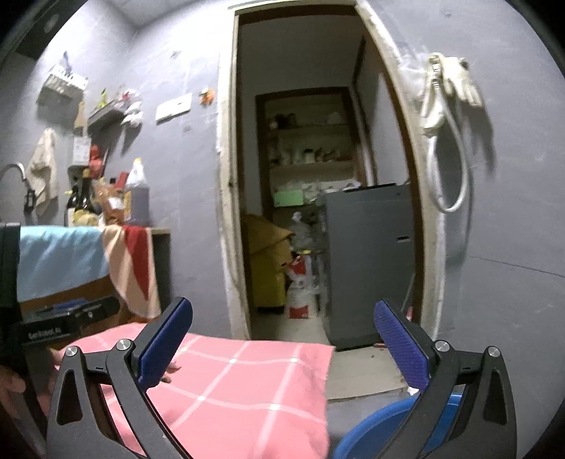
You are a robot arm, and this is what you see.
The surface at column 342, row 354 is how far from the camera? 101.6 cm
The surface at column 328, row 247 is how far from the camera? 103.4 cm
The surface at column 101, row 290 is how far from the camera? 38.5 cm
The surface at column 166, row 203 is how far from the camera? 72.3 cm
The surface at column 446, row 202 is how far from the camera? 58.0 cm
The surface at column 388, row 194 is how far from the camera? 98.3 cm
